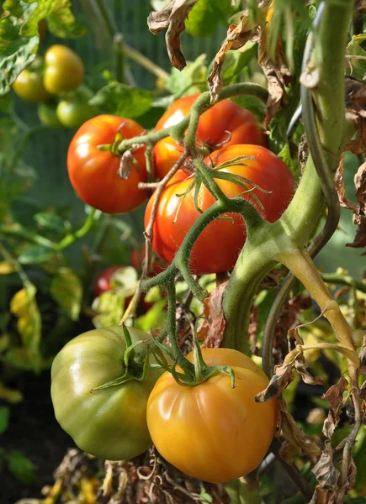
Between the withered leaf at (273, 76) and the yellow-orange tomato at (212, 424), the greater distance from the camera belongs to the withered leaf.
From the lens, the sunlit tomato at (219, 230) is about 19.5 inches away.
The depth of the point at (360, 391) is 17.3 inches.
